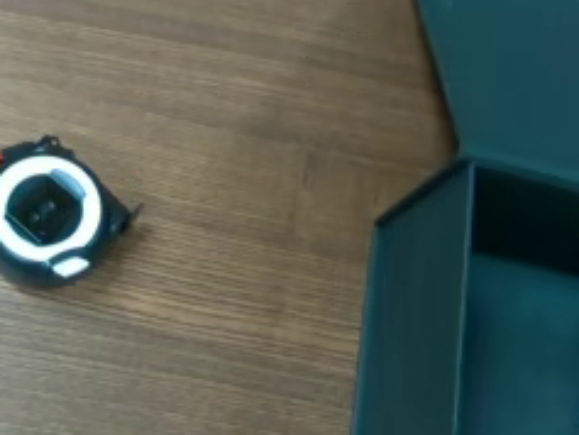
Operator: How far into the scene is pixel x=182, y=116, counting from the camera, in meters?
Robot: 0.376 meters
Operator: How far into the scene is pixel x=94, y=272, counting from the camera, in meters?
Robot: 0.338 meters
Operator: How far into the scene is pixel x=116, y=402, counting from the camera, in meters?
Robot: 0.324 meters
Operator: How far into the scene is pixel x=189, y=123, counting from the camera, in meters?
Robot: 0.376 meters
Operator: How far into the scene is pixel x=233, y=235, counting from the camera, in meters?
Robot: 0.364 meters
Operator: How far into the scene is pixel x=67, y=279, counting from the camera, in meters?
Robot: 0.308 meters
